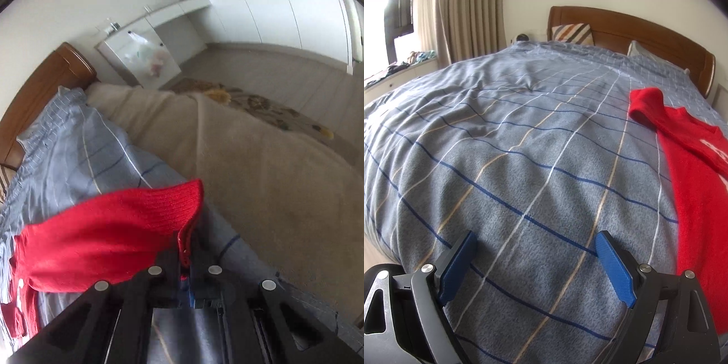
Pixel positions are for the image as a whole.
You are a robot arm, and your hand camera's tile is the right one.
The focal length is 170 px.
point column 583, row 109 or the bedcover at column 495, row 145 farther away - Point column 583, row 109.
depth at point column 579, row 116 - 21.1cm.
depth of point column 426, row 226 - 9.8cm.
farther from viewpoint point column 642, row 276 vs point column 479, row 156 - Point column 479, row 156.
point column 476, row 133 compared to point column 535, row 224, nearer - Point column 535, row 224.
